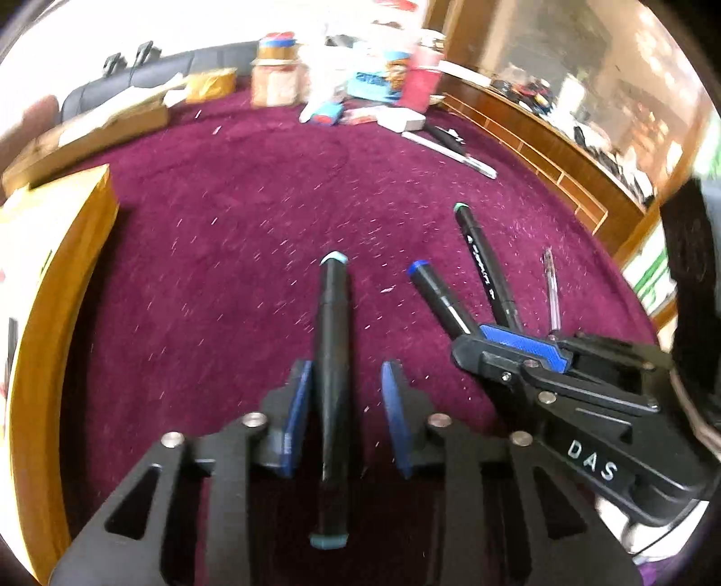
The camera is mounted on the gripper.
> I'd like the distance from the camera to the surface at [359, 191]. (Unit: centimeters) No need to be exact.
The surface at [359, 191] sits about 23 centimeters away.
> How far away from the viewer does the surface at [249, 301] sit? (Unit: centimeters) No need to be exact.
Roughly 15 centimeters.
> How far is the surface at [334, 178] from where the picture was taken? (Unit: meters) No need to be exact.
Close to 0.24 meters.
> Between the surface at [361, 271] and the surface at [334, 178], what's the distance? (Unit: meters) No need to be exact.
Straight line: 0.11 meters.
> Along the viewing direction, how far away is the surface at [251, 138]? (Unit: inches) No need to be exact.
Estimated at 11 inches.
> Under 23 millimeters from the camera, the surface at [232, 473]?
No
